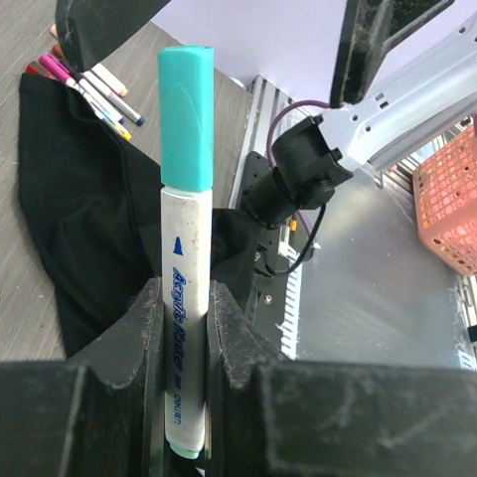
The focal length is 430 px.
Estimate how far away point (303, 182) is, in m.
0.480
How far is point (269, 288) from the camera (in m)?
0.526
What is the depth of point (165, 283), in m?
0.111
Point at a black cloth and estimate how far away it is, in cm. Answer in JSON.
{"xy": [90, 186], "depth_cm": 44.5}
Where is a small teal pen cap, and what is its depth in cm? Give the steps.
Pixel: (187, 65)
Edges: (185, 47), (185, 190)
Span in the image = 190 - 47 = 143 px
Real span ≈ 3.1 cm
Distance from the camera = focal length · real span / span in the image = 430 · 3.1 / 143 = 9.3 cm
